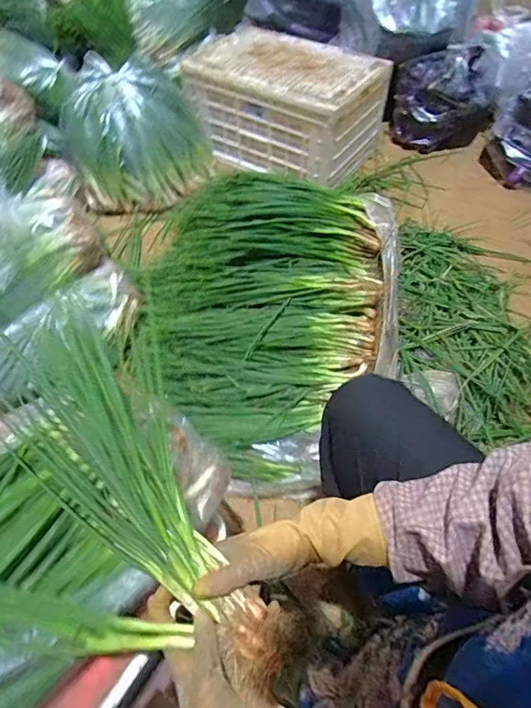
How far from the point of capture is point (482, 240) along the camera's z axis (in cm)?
125.0

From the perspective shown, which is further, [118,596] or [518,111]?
[518,111]

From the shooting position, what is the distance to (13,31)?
4.531ft

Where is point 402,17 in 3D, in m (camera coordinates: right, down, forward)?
(0.417, -1.022, 1.312)

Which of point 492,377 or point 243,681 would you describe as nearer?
point 243,681

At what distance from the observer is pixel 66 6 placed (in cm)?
116.7

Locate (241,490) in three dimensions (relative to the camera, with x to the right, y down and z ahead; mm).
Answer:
(-44, 254, 877)

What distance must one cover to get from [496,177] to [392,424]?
1.193 m

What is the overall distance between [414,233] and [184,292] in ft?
2.139

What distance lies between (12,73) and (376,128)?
3.777 feet

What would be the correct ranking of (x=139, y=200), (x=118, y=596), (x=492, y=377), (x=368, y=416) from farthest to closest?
(x=139, y=200), (x=492, y=377), (x=368, y=416), (x=118, y=596)

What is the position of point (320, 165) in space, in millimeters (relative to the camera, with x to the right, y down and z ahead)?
(163, -557, 1311)

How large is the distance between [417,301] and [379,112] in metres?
0.676

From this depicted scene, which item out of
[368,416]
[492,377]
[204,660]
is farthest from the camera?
[492,377]

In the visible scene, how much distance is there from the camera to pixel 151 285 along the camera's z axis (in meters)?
1.044

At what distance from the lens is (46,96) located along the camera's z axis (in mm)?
1375

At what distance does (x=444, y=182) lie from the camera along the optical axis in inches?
54.64

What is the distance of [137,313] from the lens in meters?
1.008

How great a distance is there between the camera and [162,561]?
43.1 centimetres

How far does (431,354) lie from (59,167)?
1.120 m

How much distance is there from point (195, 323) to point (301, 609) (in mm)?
558

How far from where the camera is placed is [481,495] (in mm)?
376

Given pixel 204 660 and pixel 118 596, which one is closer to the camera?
pixel 204 660
